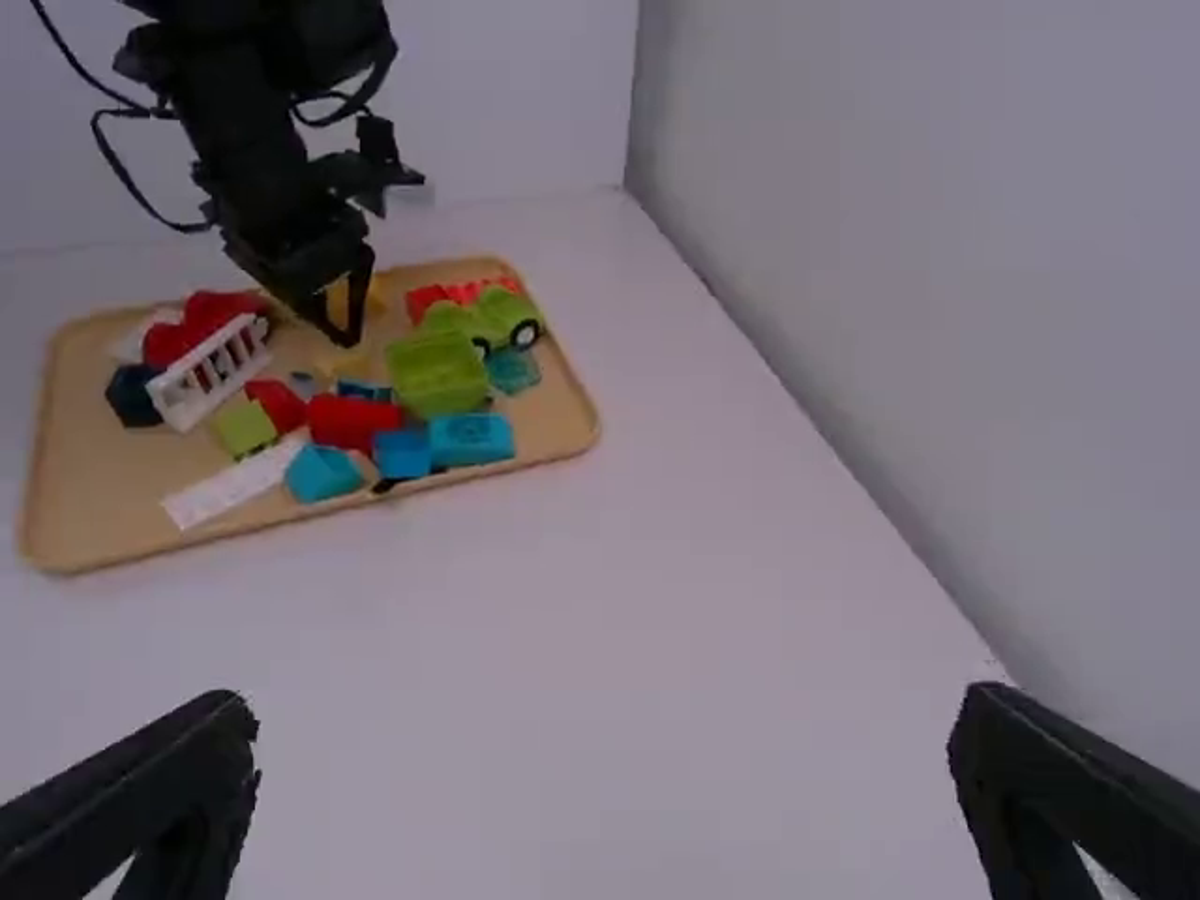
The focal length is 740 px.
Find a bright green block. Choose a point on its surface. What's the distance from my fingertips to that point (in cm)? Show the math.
Where the fingertips would meet: at (607, 728), depth ≈ 9.5 cm
Bright green block: at (244, 426), depth ≈ 50.0 cm
Forward = object depth − fingertip depth = 50.0 − 9.5 = 40.5 cm
Right of the fingertips ≈ -24.5 cm
Down from the fingertips ≈ -5.7 cm
Straight-line distance = √(forward² + right² + down²) = √(40.5² + (-24.5)² + (-5.7)²) = 47.7 cm
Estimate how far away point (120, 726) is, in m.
0.378
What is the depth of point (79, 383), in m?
0.548
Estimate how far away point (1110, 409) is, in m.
0.379
